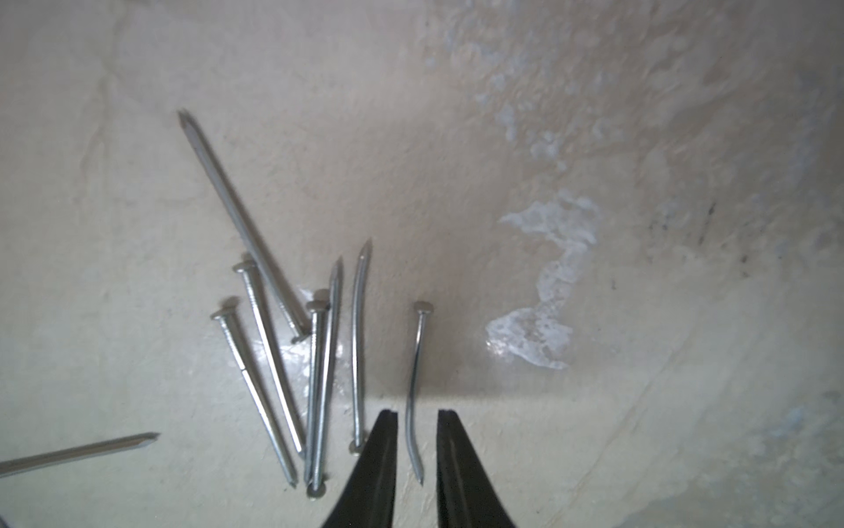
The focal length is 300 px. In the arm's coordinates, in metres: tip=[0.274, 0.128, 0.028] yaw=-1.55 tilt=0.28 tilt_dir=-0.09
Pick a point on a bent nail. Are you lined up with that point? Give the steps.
Bent nail: at (419, 357)
Where the gripper would land: (417, 393)
Offset right in the image ≈ 0.000 m
Offset up in the image ≈ 0.015 m
Image right, in the arm's axes = (cos(yaw), sin(yaw)) = (cos(-1.55), sin(-1.55)) = (0.021, -1.000)
Image up, in the arm's axes = (-sin(yaw), cos(yaw)) = (1.000, 0.021)
Move = offset right · image right + offset up · image up = 0.000 · (0.021, -1.000) + 0.015 · (1.000, 0.021) = (0.015, 0.000) m
Goal = tip + move = (0.274, 0.128) + (0.015, 0.000) = (0.289, 0.128) m
Length of the move = √(0.015² + 0.000²) = 0.015 m
Lined up (within 0.02 m)? 0.015 < 0.02, so yes
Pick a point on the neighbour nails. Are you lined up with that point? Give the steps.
Neighbour nails: at (325, 380)
Where the gripper would land: (417, 393)
Offset right in the image ≈ -0.034 m
Offset up in the image ≈ 0.007 m
Image right, in the arm's axes = (cos(yaw), sin(yaw)) = (cos(-1.55), sin(-1.55)) = (0.021, -1.000)
Image up, in the arm's axes = (-sin(yaw), cos(yaw)) = (1.000, 0.021)
Move = offset right · image right + offset up · image up = -0.034 · (0.021, -1.000) + 0.007 · (1.000, 0.021) = (0.006, 0.034) m
Goal = tip + move = (0.274, 0.128) + (0.006, 0.034) = (0.280, 0.162) m
Length of the move = √(0.006² + 0.034²) = 0.035 m
Lined up (within 0.02 m)? 0.035 ≥ 0.02, so no
